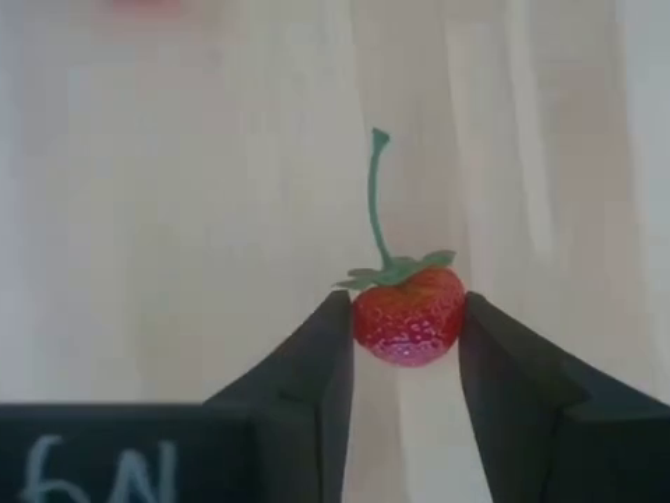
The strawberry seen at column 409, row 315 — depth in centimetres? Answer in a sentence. The distance from the camera to the strawberry seen at column 409, row 315 comes out to 9.7 centimetres.
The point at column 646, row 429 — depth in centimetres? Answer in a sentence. The distance from the camera to the point at column 646, row 429 comes out to 3.9 centimetres.
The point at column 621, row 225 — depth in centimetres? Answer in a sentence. The distance from the camera to the point at column 621, row 225 comes out to 23.1 centimetres.
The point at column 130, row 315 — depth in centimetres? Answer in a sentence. The distance from the camera to the point at column 130, row 315 comes out to 24.9 centimetres.
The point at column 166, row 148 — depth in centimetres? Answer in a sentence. The distance from the camera to the point at column 166, row 148 comes out to 24.5 centimetres.
